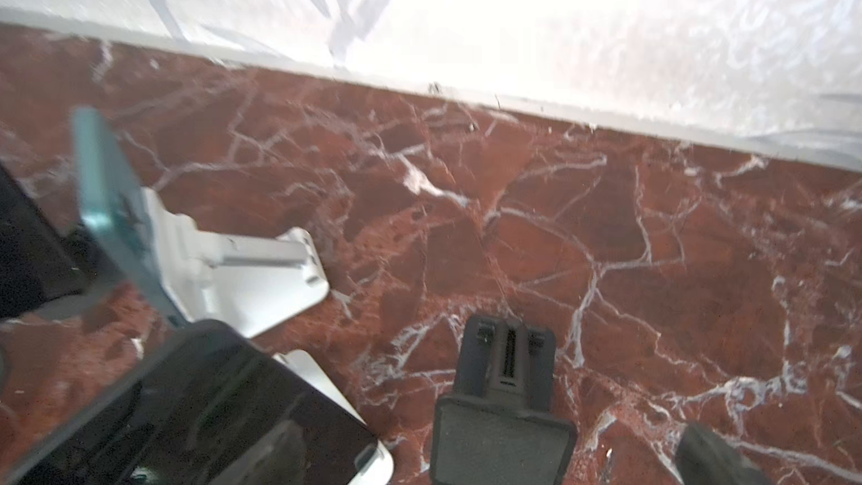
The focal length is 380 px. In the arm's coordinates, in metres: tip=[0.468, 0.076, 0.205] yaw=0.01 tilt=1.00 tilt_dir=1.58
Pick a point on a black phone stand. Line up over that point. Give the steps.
Black phone stand: at (501, 446)
Where the gripper would land: (486, 453)
Error right in the picture ≈ 0.008 m
Error up in the picture ≈ 0.003 m
Picture right, in the arm's axes = (cos(yaw), sin(yaw)) = (cos(0.01), sin(0.01)) = (1.000, 0.010)
Picture up, in the arm's axes = (-sin(yaw), cos(yaw)) = (-0.010, 1.000)
Move = error right × picture right + error up × picture up = 0.008 × (1.000, 0.010) + 0.003 × (-0.010, 1.000) = (0.008, 0.003) m
New position = tip + move = (0.468, 0.076) + (0.008, 0.003) = (0.476, 0.079) m
Length of the move = √(0.008² + 0.003²) = 0.009 m
Lined up already (within 0.02 m)? 0.009 < 0.02, so yes
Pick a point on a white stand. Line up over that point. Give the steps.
White stand: at (247, 282)
Where the gripper would land: (486, 453)
Error right in the picture ≈ -0.188 m
Error up in the picture ≈ 0.108 m
Picture right, in the arm's axes = (cos(yaw), sin(yaw)) = (cos(0.01), sin(0.01)) = (1.000, 0.010)
Picture up, in the arm's axes = (-sin(yaw), cos(yaw)) = (-0.010, 1.000)
Move = error right × picture right + error up × picture up = -0.188 × (1.000, 0.010) + 0.108 × (-0.010, 1.000) = (-0.189, 0.106) m
New position = tip + move = (0.468, 0.076) + (-0.189, 0.106) = (0.279, 0.182) m
Length of the move = √((-0.189)² + 0.106²) = 0.217 m
Lined up already (within 0.02 m)? 0.217 ≥ 0.02, so no
